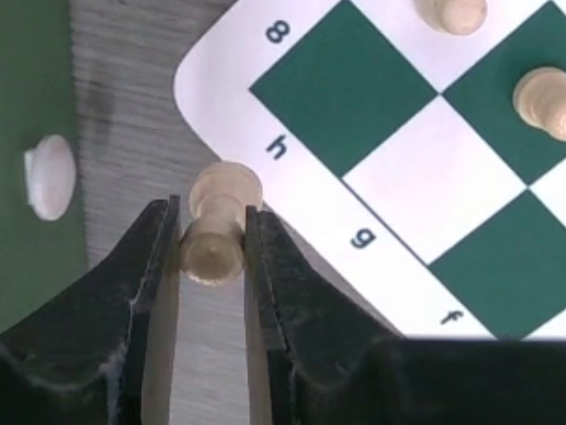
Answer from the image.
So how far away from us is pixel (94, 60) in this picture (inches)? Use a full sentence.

The camera is separated from pixel (94, 60) by 8.0 in.

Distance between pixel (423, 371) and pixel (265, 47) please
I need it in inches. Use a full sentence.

In the real scene, pixel (423, 371) and pixel (265, 47) are separated by 6.7 in, point to point.

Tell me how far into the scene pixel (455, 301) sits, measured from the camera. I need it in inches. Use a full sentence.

From the lens, pixel (455, 301) is about 8.8 in away.

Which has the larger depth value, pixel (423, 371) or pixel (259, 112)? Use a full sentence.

Of pixel (423, 371) and pixel (259, 112), the one farther from the camera is pixel (259, 112).

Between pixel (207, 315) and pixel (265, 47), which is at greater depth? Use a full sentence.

Measured from the camera, the farther of pixel (207, 315) and pixel (265, 47) is pixel (207, 315).

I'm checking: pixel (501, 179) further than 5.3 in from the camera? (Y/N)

Y

